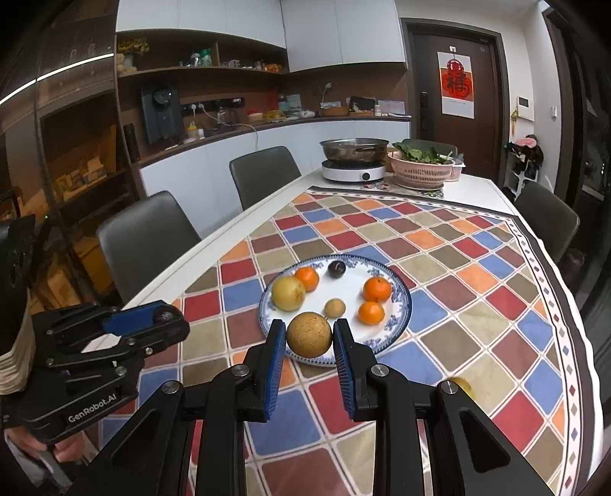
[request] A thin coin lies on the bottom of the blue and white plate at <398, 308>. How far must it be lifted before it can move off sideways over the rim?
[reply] 0.012 m
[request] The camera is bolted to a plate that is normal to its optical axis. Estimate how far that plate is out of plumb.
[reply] 31°
